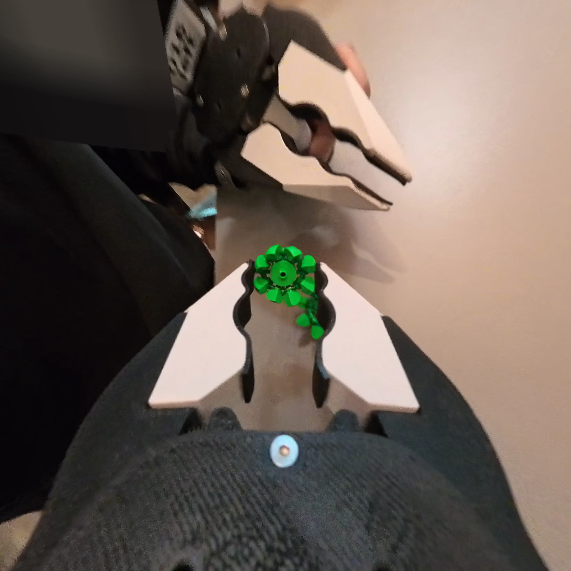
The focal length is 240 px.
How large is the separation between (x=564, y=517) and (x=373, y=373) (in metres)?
0.19

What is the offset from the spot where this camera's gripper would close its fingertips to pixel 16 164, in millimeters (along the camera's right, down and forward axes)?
(-202, -76, 27)

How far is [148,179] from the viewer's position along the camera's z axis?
0.33 m

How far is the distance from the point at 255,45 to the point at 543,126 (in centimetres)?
22.3

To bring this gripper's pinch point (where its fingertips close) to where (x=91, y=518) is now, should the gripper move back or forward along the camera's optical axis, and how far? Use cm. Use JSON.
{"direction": "back", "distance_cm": 11.1}

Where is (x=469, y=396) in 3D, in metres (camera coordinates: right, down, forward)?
(0.129, 0.078, 0.168)

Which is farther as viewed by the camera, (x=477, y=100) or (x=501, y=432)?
(x=477, y=100)

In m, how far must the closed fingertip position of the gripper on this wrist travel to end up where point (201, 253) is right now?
0.19

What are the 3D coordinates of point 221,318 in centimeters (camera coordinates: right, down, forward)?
(-2.4, 1.2, 9.0)

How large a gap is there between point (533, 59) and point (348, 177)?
0.23m

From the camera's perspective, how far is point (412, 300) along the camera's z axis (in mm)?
195

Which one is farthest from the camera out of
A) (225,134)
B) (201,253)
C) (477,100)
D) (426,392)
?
(201,253)

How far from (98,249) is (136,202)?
0.238ft

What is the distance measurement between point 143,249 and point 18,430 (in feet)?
0.53

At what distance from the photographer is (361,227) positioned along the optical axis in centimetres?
22.5

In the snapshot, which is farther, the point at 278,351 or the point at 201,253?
the point at 201,253

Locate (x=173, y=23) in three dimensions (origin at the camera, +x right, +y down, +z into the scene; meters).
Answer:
(-0.062, -0.146, 0.133)

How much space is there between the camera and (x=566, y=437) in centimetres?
14.6

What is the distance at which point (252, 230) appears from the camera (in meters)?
0.27

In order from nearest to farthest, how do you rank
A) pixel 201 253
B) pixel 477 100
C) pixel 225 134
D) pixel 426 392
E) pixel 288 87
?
pixel 426 392, pixel 288 87, pixel 225 134, pixel 477 100, pixel 201 253

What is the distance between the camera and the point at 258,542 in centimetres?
3.9

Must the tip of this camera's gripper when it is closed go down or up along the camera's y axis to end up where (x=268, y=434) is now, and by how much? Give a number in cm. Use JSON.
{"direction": "down", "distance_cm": 4.7}

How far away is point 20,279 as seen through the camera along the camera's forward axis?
16.9cm

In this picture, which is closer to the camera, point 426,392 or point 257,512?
point 257,512

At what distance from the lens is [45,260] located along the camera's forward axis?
182 millimetres

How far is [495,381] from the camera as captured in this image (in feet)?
0.54
